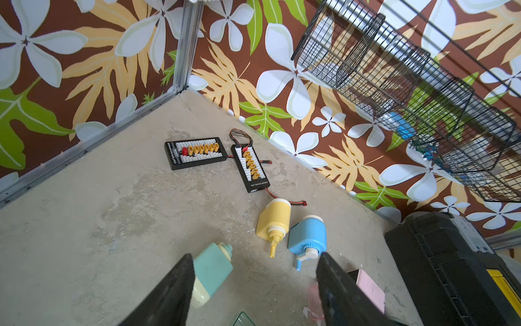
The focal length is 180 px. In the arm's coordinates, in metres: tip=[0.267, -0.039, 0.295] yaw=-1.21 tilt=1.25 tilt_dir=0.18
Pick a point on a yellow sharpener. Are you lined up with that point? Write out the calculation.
Yellow sharpener: at (274, 223)
Where the gripper would land if lowered vertically: (175, 313)
Error right in the picture ≈ 0.142 m
Error up in the picture ≈ 0.132 m
Picture right, in the arm's axes = (cos(yaw), sin(yaw)) = (cos(-1.21), sin(-1.21)) = (0.353, -0.936)
Picture up, in the arm's axes = (-sin(yaw), cos(yaw)) = (0.936, 0.353)
Move = error right × picture right + error up × picture up = 0.142 × (0.353, -0.936) + 0.132 × (0.936, 0.353) = (0.174, -0.086) m
New position = tip + move = (0.267, -0.039) + (0.174, -0.086) = (0.441, -0.125) m
Length of the move = √(0.174² + (-0.086)²) = 0.194 m
Lined up (within 0.02 m)? 0.194 ≥ 0.02, so no
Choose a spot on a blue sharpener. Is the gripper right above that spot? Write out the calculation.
Blue sharpener: at (308, 237)
Where the gripper would land if lowered vertically: (175, 313)
Error right in the picture ≈ 0.223 m
Error up in the picture ≈ 0.119 m
Picture right, in the arm's axes = (cos(yaw), sin(yaw)) = (cos(-1.21), sin(-1.21)) = (0.353, -0.936)
Picture up, in the arm's axes = (-sin(yaw), cos(yaw)) = (0.936, 0.353)
Move = error right × picture right + error up × picture up = 0.223 × (0.353, -0.936) + 0.119 × (0.936, 0.353) = (0.190, -0.167) m
New position = tip + move = (0.267, -0.039) + (0.190, -0.167) = (0.457, -0.206) m
Length of the move = √(0.190² + (-0.167)²) = 0.253 m
Lined up (within 0.02 m)? 0.253 ≥ 0.02, so no
